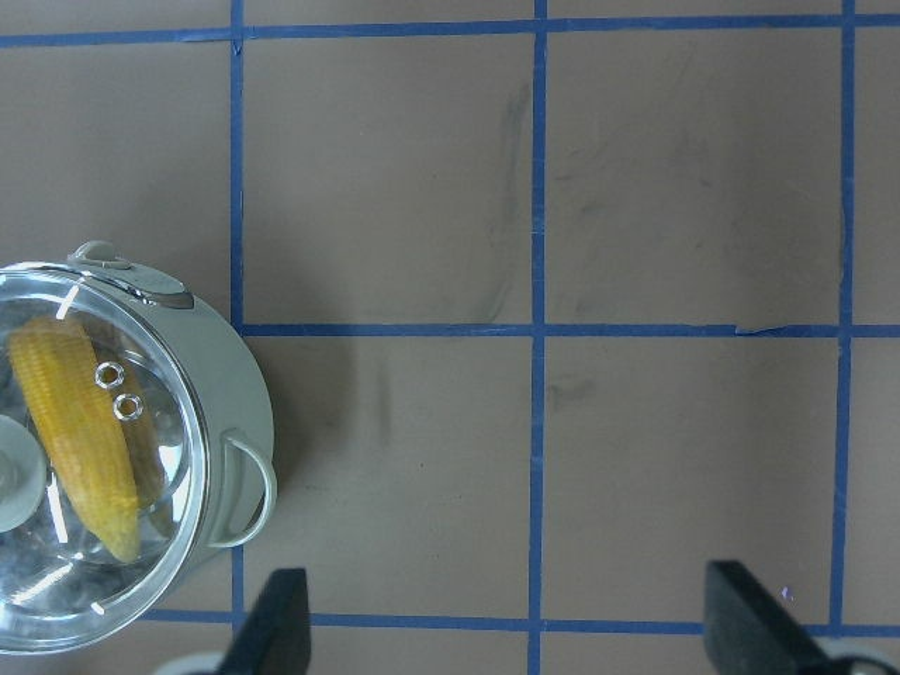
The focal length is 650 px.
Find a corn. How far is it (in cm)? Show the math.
Location: (51, 352)
Edge pixels: (38, 318), (125, 562)
Size in the image = sqrt((125 - 38)^2 + (562 - 318)^2) = 259 px
Physical size ≈ 17.8 cm
Depth = focal length * physical size / size in the image = 650 * 17.8 / 259 = 44.7 cm
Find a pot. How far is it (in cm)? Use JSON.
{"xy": [135, 411], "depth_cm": 47.1}
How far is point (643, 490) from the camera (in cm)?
51.7
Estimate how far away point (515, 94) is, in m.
0.511
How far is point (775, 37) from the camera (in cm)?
49.9
